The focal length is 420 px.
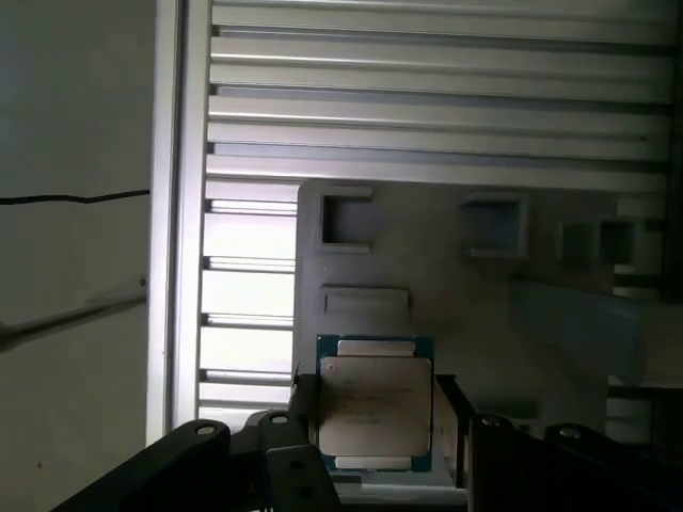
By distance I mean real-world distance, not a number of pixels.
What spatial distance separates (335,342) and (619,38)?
0.294 meters

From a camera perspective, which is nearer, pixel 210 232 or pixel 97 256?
pixel 210 232

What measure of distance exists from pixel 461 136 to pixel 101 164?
1133mm

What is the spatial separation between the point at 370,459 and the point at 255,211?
0.186m

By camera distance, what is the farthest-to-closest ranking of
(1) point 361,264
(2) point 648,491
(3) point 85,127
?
(3) point 85,127
(1) point 361,264
(2) point 648,491

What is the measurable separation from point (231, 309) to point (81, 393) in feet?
3.685

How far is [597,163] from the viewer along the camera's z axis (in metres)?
0.290

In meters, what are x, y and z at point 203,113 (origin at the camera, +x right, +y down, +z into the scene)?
(-0.096, -0.101, 0.288)

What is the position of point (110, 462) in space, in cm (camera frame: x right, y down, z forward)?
(-64.8, 56.2, 116.5)

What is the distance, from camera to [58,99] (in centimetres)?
112.8

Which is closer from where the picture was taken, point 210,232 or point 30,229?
point 210,232

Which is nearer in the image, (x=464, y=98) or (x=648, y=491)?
(x=648, y=491)

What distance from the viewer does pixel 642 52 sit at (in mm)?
286

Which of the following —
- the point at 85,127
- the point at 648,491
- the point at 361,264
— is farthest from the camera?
the point at 85,127

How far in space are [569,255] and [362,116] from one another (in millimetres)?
167

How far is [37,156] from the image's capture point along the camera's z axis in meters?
1.131

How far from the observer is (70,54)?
3.689 feet

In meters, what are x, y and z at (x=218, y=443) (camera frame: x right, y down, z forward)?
(-0.030, 0.043, 0.100)

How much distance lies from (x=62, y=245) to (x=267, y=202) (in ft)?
3.631

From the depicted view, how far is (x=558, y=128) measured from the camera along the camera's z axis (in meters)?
0.289

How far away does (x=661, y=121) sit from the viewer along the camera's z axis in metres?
0.288

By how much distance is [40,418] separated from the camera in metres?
1.157

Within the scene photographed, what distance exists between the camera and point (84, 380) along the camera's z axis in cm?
115.1
